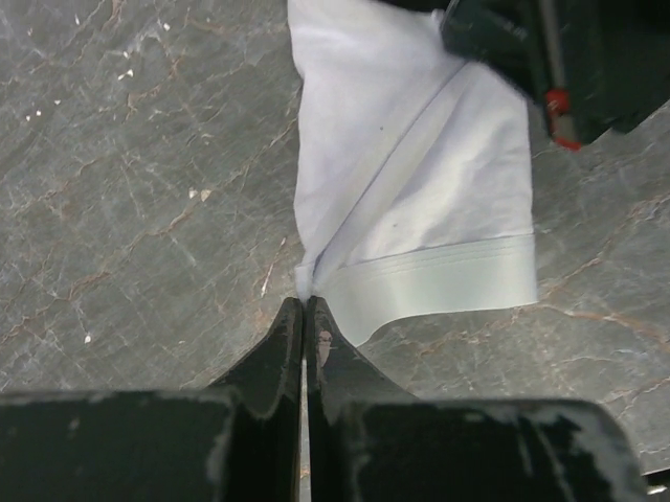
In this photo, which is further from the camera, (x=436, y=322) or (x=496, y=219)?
(x=436, y=322)

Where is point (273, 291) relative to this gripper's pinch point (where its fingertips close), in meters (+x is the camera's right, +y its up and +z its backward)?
(-0.023, -0.002, -0.089)

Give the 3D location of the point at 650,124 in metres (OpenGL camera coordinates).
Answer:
(0.143, 0.057, -0.211)

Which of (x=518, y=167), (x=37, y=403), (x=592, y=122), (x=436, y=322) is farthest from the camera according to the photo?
(x=436, y=322)

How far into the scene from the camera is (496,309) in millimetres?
218

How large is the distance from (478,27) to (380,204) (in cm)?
8.1

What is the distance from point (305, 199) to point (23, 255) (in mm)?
174

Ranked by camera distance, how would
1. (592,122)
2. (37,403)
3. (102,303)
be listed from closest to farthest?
1. (37,403)
2. (592,122)
3. (102,303)

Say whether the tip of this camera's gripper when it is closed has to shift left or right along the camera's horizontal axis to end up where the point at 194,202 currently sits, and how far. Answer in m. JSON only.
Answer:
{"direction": "left", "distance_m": 0.066}

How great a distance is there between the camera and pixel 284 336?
0.349 feet

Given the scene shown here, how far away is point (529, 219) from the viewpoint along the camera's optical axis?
209 millimetres

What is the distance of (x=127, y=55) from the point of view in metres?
0.238

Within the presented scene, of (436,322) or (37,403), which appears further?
(436,322)

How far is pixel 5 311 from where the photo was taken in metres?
0.258

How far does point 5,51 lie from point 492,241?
0.284 m

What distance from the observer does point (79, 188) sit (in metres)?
0.247

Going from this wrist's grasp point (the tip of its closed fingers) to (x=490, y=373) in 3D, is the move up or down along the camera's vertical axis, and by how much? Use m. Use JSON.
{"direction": "down", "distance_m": 0.042}

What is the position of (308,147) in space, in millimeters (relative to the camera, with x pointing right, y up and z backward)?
(-13, 50, -218)

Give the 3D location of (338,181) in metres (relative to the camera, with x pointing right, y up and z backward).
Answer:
(0.001, 0.033, -0.215)

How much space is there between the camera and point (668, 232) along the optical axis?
21.4 centimetres

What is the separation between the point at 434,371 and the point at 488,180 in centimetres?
9.8

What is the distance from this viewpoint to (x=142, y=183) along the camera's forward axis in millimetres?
242

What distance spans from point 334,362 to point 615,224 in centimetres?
18.4

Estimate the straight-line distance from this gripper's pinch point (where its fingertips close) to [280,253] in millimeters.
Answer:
91

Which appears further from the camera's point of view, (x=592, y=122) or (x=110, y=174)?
(x=110, y=174)

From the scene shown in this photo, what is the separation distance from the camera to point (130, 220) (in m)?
0.245

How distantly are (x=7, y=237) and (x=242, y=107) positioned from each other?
0.528 ft
